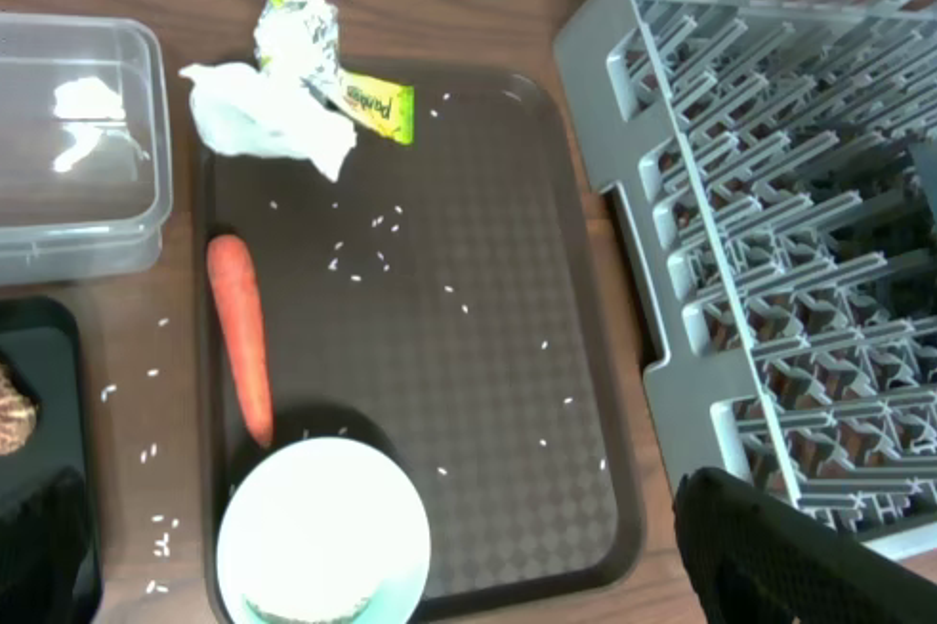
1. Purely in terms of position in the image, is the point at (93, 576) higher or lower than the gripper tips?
lower
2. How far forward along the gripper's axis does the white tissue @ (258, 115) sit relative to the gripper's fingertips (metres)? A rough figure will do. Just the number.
0.38
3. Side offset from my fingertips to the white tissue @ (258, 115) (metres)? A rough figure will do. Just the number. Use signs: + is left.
+0.09
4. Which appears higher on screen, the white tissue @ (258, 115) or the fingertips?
the white tissue @ (258, 115)
